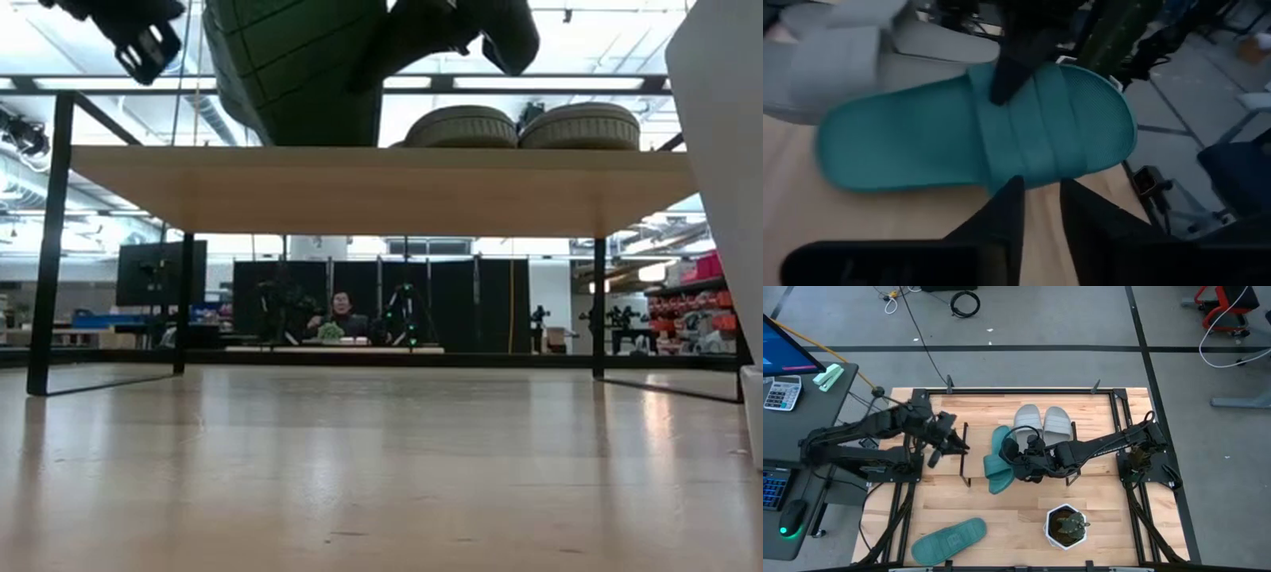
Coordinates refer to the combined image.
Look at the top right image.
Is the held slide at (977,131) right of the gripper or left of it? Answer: Left.
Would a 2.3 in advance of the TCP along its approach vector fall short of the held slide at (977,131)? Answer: Yes.
